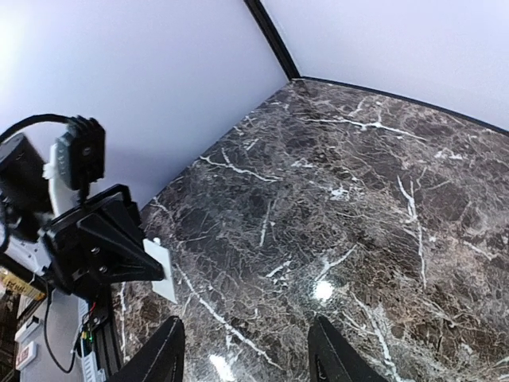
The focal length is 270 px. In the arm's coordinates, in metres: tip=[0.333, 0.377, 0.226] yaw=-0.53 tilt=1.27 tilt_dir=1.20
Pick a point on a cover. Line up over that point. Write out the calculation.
Cover: pixel (165, 287)
Spot straight below the gripper: (348, 371)
Error right in the picture ≈ -0.094 m
Error up in the picture ≈ 0.055 m
Picture right, in the arm's axes = (cos(yaw), sin(yaw)) = (cos(-0.53), sin(-0.53)) = (0.863, -0.506)
Picture up, in the arm's axes = (-sin(yaw), cos(yaw)) = (0.506, 0.863)
Move = error right × picture right + error up × picture up = -0.094 × (0.863, -0.506) + 0.055 × (0.506, 0.863) = (-0.053, 0.095) m
New position = tip + move = (0.333, 0.377) + (-0.053, 0.095) = (0.280, 0.472) m
Distance to move = √((-0.053)² + 0.095²) = 0.109 m
Lined up already (within 0.02 m)? 0.109 ≥ 0.02, so no
